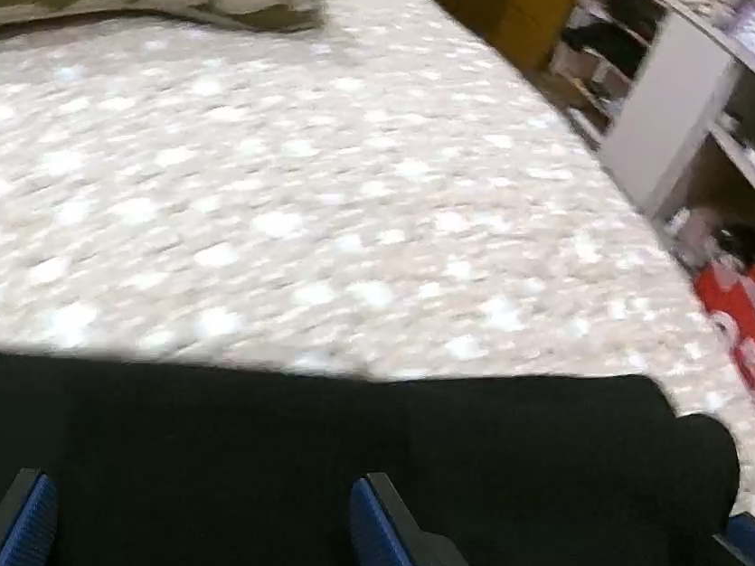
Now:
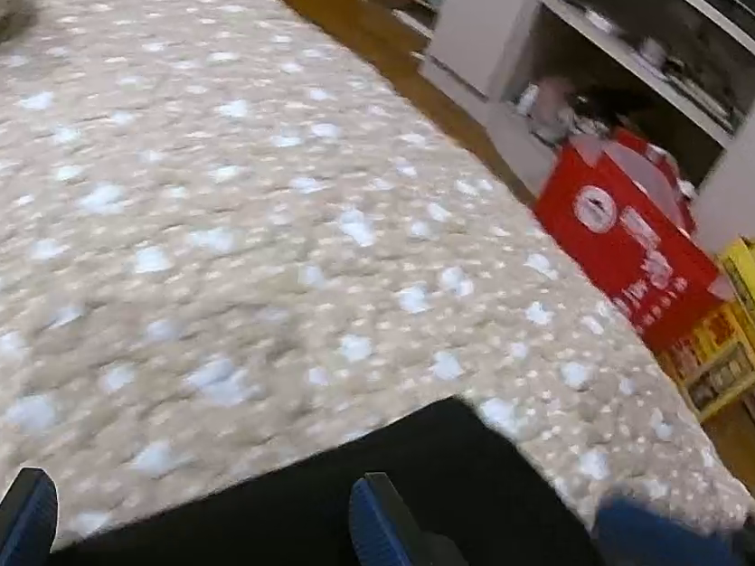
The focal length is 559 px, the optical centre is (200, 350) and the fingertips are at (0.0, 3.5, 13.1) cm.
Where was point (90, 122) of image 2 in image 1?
[395, 113]
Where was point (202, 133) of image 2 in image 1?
[477, 149]
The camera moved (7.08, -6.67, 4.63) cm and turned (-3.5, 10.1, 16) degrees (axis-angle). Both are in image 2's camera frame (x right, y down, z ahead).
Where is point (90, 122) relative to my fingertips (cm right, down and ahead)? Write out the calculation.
Match in image 1: (395, 113)
Lens distortion: too large to triangulate
Estimated depth: about 25.1 cm
Right of the camera: about -5.3 cm
Down from the camera: about -11.1 cm
From the fingertips = (right, down, depth) - fingertips = (-5.3, -11.1, 25.1) - (0.0, 3.5, 13.1) = (-5.3, -14.6, 12.0) cm
Between the fingers? no
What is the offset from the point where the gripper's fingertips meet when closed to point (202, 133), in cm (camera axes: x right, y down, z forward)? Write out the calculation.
Match in image 1: (477, 149)
Lens distortion: too large to triangulate
Estimated depth: about 24.6 cm
Right of the camera: about 0.1 cm
Down from the camera: about -10.1 cm
From the fingertips = (right, down, depth) - fingertips = (0.1, -10.1, 24.6) - (0.0, 3.5, 13.1) = (0.1, -13.6, 11.5) cm
Between the fingers? no
